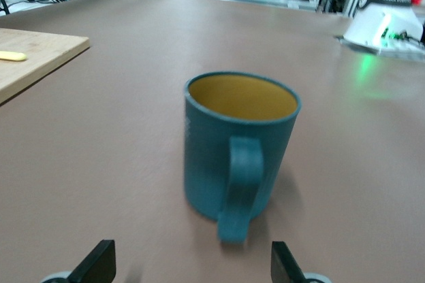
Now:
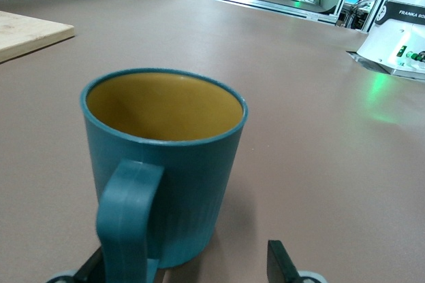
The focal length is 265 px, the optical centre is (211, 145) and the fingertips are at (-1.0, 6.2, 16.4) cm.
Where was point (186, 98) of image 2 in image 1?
[252, 92]
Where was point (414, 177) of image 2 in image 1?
[411, 142]
